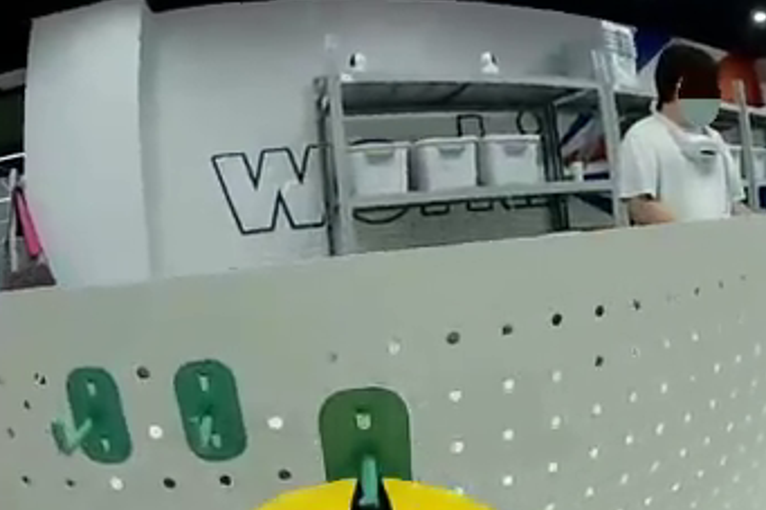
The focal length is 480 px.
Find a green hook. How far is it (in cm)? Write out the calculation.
Location: (365, 439)
Endpoints: (321, 452), (409, 446)
Size in pixels = sqrt((409 - 321)**2 + (452 - 446)**2) = 88 px
Physical size ~ 2.4 cm
Distance from the camera = focal length * physical size / size in pixels = 480 * 2.4 / 88 = 13.1 cm
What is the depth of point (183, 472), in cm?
17.9
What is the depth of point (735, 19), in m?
2.787
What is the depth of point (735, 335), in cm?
22.9
